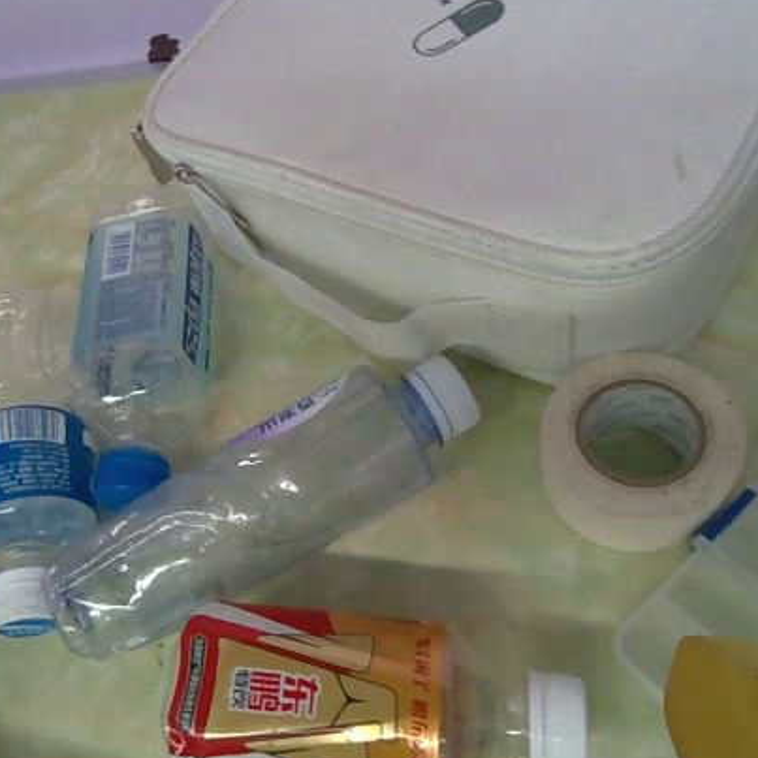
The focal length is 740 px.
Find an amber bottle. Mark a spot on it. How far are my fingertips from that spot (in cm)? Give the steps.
Where the fingertips would meet: pixel (299, 683), depth ≈ 9.3 cm
Amber bottle: pixel (337, 706), depth ≈ 22.4 cm
Ahead = object depth − fingertip depth = 22.4 − 9.3 = 13.1 cm
Right of the fingertips ≈ 1.4 cm
Down from the fingertips ≈ 5.9 cm
Straight-line distance = √(ahead² + right² + down²) = √(13.1² + 1.4² + 5.9²) = 14.4 cm
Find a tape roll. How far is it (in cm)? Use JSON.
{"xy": [642, 437], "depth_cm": 28.7}
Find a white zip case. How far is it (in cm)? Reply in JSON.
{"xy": [525, 151], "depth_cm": 26.0}
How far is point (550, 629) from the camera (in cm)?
26.9
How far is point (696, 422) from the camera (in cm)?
25.3
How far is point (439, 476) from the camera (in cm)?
31.0
